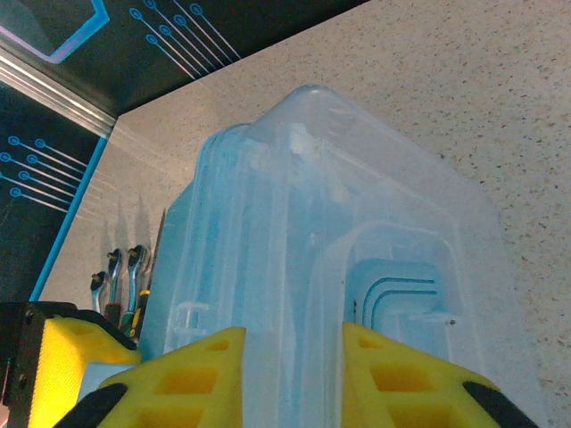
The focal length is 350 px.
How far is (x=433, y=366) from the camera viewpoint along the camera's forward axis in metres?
0.069

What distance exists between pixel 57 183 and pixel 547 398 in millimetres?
837

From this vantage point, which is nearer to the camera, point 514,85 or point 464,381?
point 464,381

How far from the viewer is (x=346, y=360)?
2.90 inches

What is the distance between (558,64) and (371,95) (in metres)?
0.141

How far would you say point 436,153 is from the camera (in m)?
0.264

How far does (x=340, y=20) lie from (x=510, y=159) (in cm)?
27.6

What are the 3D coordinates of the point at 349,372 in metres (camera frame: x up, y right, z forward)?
(-0.031, 0.013, 0.070)

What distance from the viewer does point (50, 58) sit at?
0.636m

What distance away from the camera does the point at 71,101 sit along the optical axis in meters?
0.727

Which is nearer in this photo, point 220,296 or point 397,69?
point 220,296

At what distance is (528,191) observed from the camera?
0.217 metres

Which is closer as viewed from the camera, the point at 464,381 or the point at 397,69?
the point at 464,381

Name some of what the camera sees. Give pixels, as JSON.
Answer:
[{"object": "clear lid", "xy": [357, 205]}]

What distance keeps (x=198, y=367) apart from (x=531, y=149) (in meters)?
0.247

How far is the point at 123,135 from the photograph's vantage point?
0.685 meters

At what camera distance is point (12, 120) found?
66.6cm

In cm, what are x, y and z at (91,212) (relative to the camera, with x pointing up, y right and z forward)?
(0.9, -35.5, 63.0)
